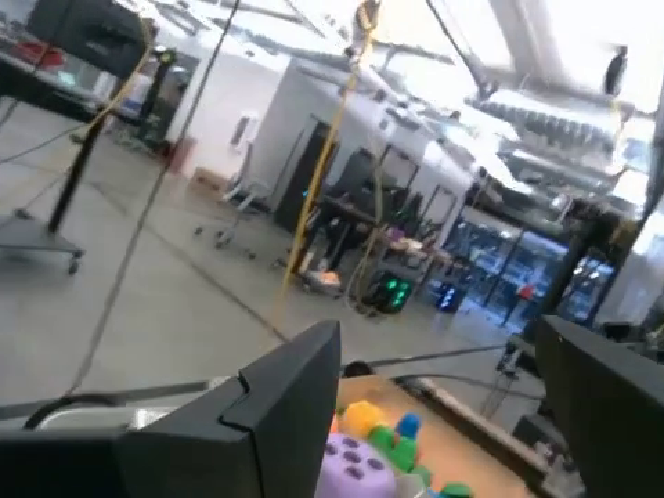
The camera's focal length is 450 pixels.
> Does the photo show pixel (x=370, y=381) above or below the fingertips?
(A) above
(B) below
B
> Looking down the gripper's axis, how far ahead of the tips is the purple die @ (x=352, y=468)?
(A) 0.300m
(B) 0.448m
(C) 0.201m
C
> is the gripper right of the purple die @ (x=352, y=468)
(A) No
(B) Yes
B
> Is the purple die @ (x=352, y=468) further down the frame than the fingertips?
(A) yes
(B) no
A
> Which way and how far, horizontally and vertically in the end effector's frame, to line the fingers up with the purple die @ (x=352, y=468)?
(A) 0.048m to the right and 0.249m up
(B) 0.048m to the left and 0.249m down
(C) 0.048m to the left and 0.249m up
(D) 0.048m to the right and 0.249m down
B
